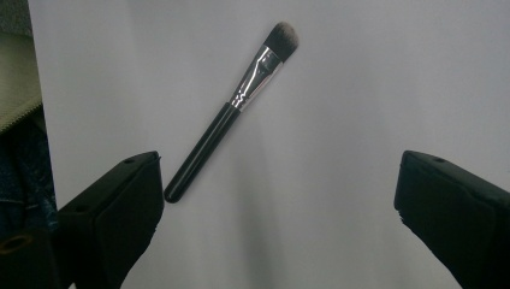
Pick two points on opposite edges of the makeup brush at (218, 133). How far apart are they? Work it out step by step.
Real size ~ 14.2 cm
Endpoints: (171, 202), (291, 28)
Size in pixels = sqrt((291 - 171)**2 + (202 - 28)**2) = 211 px
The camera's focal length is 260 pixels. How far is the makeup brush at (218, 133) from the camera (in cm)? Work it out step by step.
Depth = focal length * real size / size in pixels = 260 * 14.2 / 211 = 17.5 cm
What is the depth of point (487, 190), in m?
0.062
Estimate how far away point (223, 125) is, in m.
0.170
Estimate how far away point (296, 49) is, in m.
0.184
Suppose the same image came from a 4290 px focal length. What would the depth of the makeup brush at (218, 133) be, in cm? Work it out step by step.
Depth = focal length * real size / size in pixels = 4290 * 14.2 / 211 = 288.7 cm
